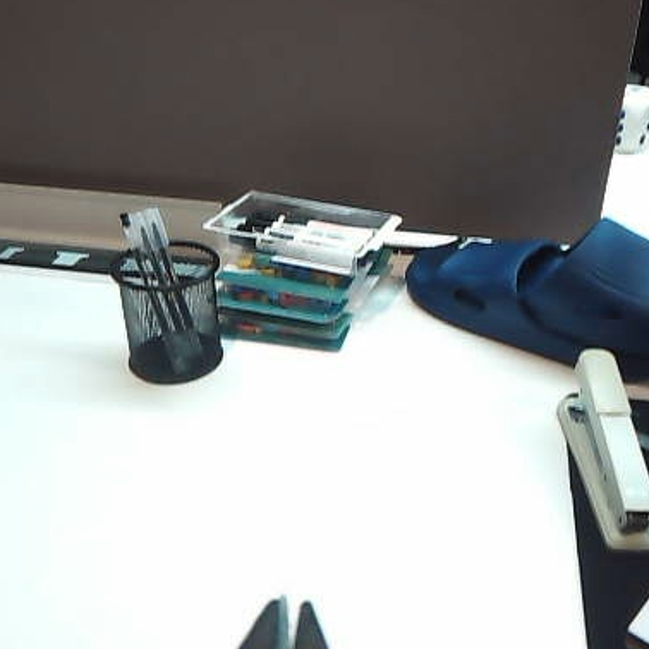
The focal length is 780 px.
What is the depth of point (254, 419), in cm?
63.6
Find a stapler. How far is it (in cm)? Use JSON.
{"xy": [594, 414], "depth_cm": 56.5}
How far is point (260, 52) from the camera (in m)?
0.814
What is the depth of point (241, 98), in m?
0.844
